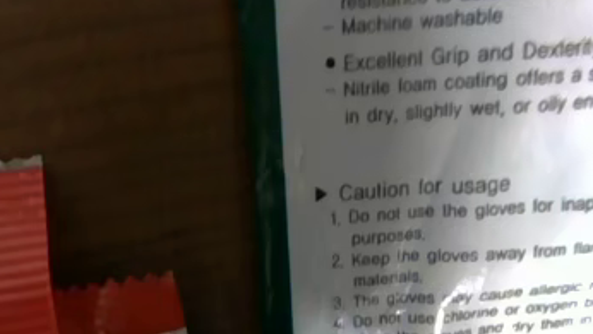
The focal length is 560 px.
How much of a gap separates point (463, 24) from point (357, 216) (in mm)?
32

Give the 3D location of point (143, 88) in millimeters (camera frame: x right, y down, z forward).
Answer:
(-23, -12, 81)

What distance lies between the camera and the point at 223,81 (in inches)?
3.28

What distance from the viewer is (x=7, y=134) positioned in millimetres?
78

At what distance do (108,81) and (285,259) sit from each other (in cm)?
3.8

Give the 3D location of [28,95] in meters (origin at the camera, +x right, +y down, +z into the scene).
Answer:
(-0.039, -0.010, 0.078)

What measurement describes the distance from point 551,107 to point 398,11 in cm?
2.8

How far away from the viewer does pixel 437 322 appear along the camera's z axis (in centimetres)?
9.3

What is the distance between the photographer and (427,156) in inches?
3.41

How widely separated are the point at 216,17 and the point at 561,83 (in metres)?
0.052

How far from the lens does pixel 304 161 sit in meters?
0.084

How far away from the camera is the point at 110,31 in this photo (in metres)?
0.079

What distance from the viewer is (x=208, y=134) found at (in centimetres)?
8.4

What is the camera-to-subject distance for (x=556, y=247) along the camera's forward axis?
0.307 ft

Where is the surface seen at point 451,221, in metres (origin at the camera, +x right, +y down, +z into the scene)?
(0.024, 0.009, 0.089)

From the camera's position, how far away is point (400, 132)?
0.085 metres
